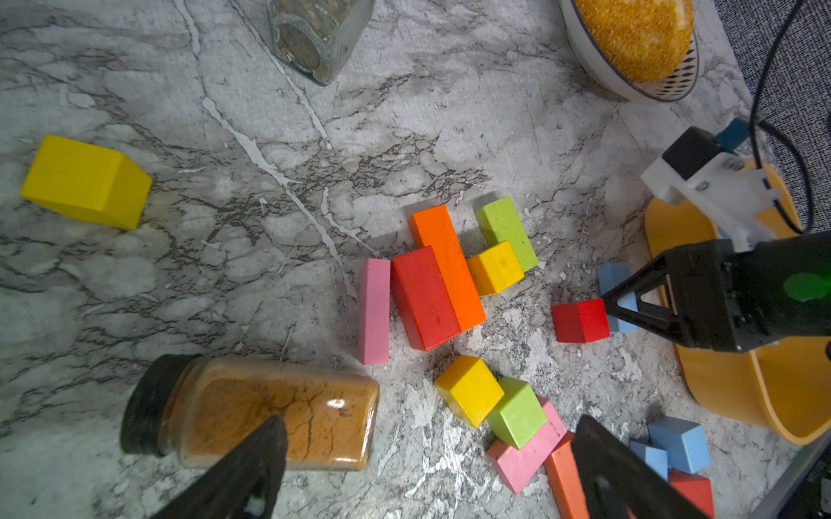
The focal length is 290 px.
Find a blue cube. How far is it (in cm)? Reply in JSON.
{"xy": [676, 435], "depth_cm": 24.4}
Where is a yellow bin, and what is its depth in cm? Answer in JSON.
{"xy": [737, 392], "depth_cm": 25.0}
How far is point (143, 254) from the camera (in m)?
0.161
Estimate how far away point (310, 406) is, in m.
0.141
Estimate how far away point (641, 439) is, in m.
0.261
